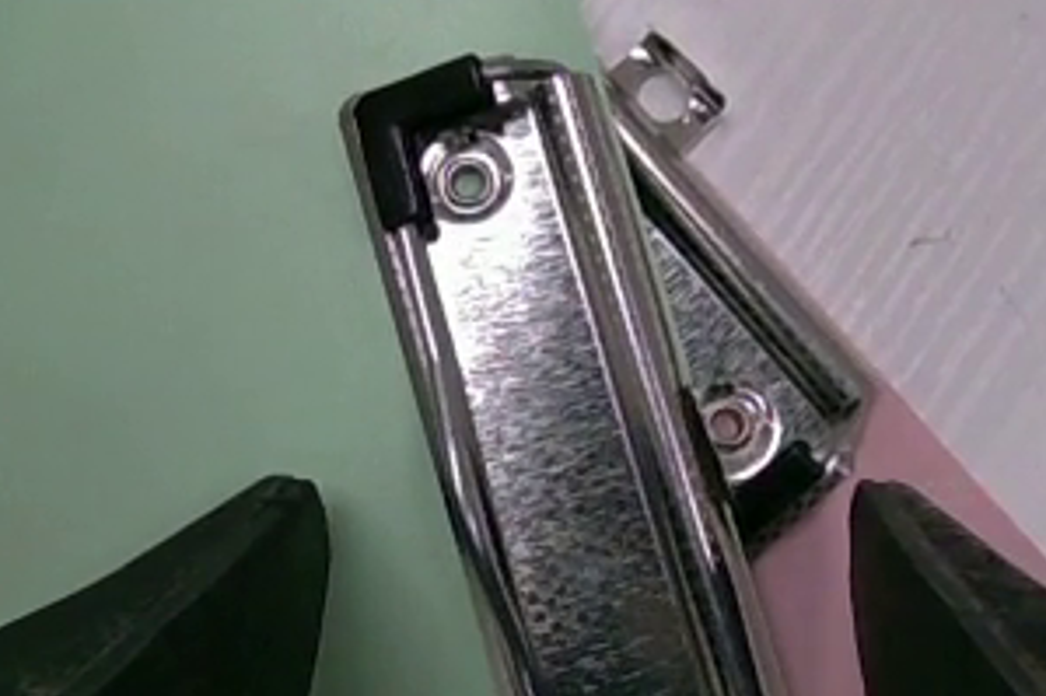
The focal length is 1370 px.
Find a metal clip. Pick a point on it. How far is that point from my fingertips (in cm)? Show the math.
Where the fingertips would meet: at (582, 508), depth ≈ 14.9 cm
Metal clip: at (582, 480), depth ≈ 14.9 cm
Ahead = object depth - fingertip depth = 14.9 - 14.9 = 0.0 cm
Right of the fingertips ≈ 0.0 cm
Down from the fingertips ≈ -0.3 cm
Total distance = √(ahead² + right² + down²) = √(0.0² + 0.0² + (-0.3)²) = 0.3 cm
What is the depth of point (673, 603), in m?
0.147
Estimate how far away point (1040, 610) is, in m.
0.103
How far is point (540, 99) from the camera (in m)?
0.153
